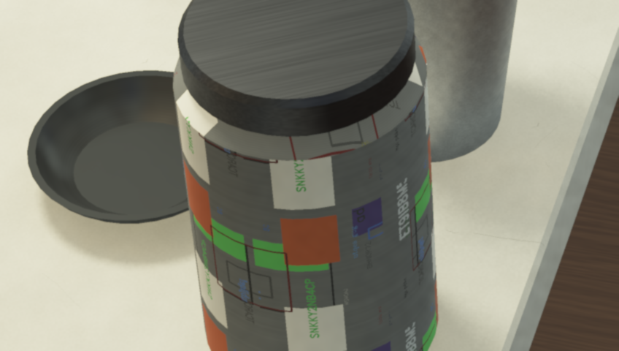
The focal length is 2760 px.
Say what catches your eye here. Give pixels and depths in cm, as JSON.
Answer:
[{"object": "jar", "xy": [308, 174], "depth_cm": 82.6}]

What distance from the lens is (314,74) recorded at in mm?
819

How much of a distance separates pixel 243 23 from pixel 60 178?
0.165 m

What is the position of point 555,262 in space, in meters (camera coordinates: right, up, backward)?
(0.087, -0.031, -0.976)

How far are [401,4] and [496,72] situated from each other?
13.3 cm

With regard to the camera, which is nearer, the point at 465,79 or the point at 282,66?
the point at 282,66

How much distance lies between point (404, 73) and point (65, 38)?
0.824 feet

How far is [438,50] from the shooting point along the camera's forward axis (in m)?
0.939

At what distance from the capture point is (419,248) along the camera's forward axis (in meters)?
0.875

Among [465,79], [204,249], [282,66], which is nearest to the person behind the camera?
[282,66]

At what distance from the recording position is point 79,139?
0.997 m

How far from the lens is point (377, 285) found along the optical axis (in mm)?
866

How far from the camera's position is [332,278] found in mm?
857

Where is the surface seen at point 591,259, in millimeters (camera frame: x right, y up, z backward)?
(221, -65, -2157)

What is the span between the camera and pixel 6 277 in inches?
37.64

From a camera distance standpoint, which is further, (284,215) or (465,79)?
(465,79)

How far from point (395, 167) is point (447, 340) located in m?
0.101

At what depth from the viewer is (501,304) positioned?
0.931m
